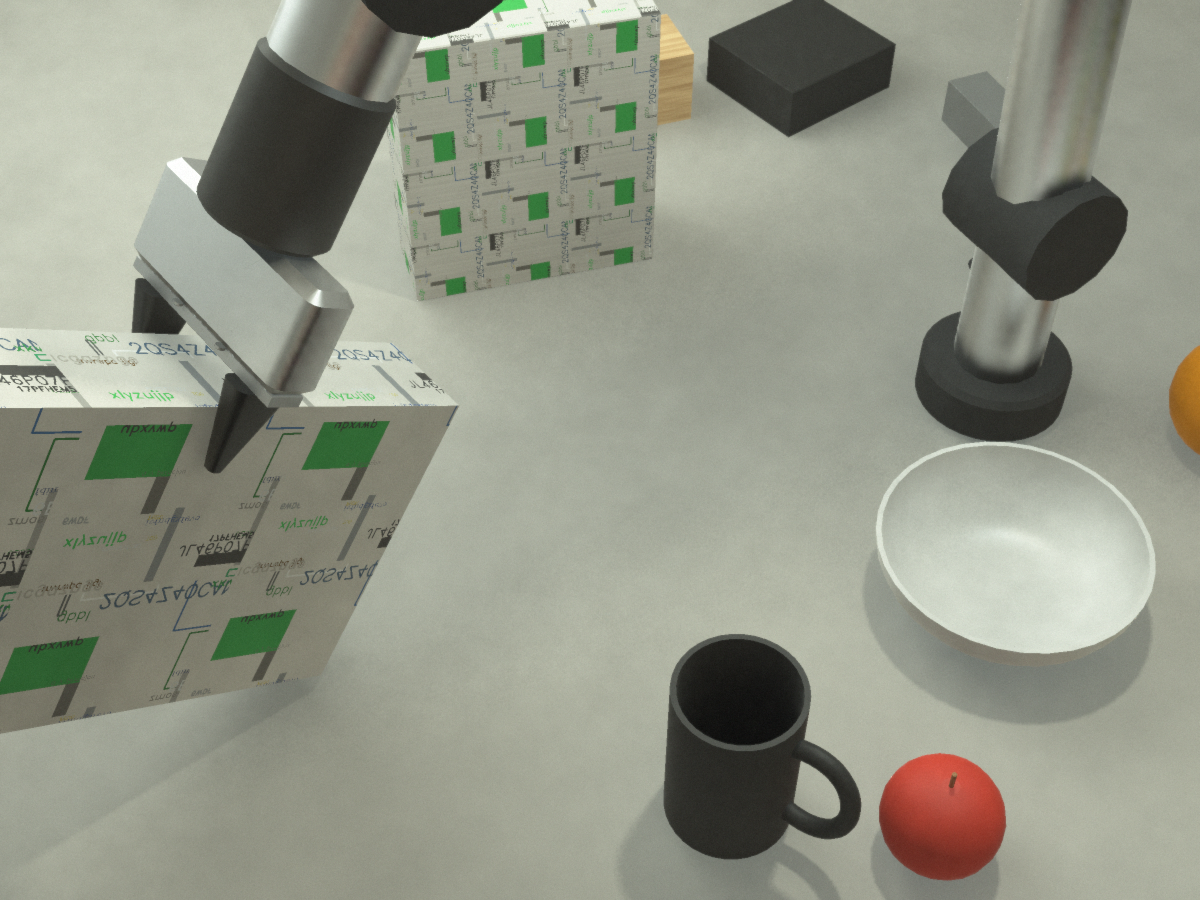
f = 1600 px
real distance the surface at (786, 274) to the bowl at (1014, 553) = 27.6 cm
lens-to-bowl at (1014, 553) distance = 93.3 cm
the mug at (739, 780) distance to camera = 74.8 cm
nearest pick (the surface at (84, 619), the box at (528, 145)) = the surface at (84, 619)
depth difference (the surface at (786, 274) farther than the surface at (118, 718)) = 25.0 cm
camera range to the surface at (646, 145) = 104.7 cm
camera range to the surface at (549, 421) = 101.1 cm
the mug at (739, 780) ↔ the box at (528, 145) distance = 45.6 cm
